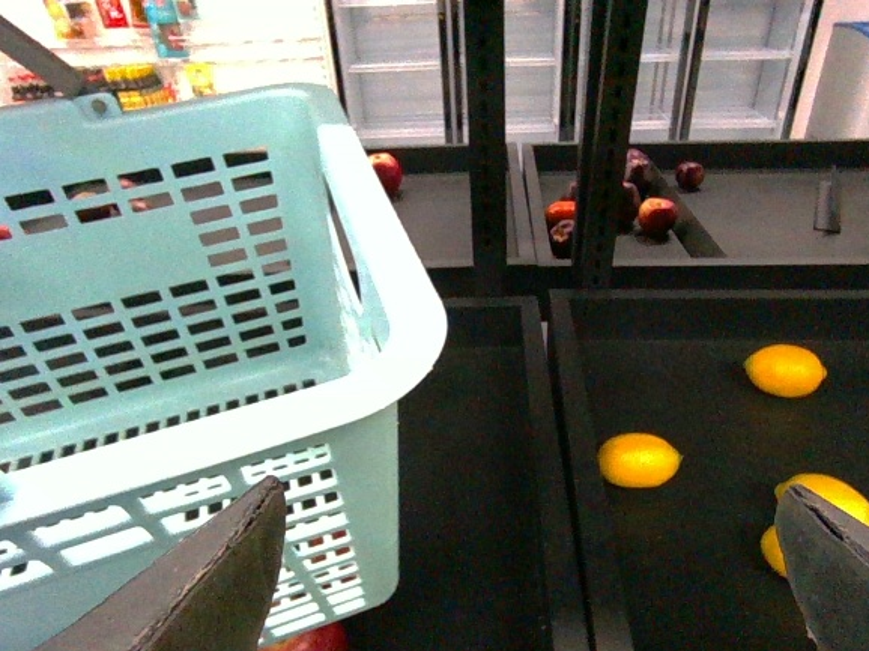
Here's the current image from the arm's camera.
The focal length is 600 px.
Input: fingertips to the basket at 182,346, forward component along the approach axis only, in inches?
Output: Approximately 11.6 inches.
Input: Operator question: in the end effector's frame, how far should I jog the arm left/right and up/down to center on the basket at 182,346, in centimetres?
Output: It's 22.0 centimetres left and 12.8 centimetres down.
